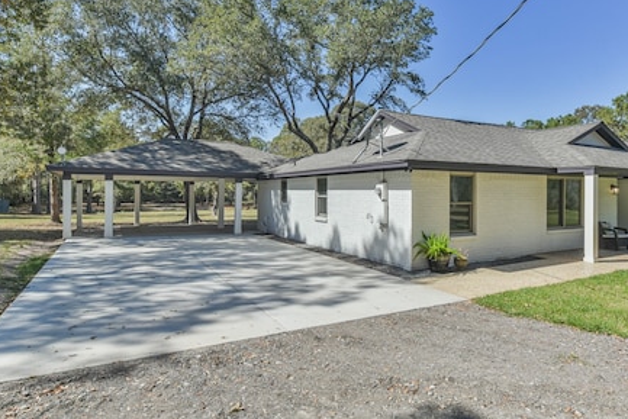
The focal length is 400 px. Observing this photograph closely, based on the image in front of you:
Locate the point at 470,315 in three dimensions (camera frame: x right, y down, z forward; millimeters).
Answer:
(2267, 1505, 5621)

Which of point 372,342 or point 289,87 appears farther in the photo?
point 289,87

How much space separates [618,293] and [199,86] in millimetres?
22012

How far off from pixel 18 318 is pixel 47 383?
2535mm

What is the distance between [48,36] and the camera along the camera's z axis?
67.8 ft

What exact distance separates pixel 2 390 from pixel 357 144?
12198 mm

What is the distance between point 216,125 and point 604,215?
21.9m

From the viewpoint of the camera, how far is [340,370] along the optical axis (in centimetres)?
402

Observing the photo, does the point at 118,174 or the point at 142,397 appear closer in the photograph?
the point at 142,397

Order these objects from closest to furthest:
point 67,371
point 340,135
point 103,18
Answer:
1. point 67,371
2. point 103,18
3. point 340,135

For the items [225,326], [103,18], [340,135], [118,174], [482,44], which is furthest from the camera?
[340,135]

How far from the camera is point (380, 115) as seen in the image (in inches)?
461

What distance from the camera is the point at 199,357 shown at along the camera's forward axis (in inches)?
175

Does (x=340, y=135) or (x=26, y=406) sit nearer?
(x=26, y=406)

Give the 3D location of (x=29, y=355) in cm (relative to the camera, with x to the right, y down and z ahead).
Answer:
(-288, 149, 467)

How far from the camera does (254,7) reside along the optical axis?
1984cm

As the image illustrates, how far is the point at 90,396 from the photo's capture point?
3717 millimetres

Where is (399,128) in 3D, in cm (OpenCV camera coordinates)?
(258, -243, 1158)

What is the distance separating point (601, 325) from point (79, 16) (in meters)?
24.7

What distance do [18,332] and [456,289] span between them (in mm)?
6332

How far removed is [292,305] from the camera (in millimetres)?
6393

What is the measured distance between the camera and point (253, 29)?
18.3 m

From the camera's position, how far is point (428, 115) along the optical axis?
507 inches
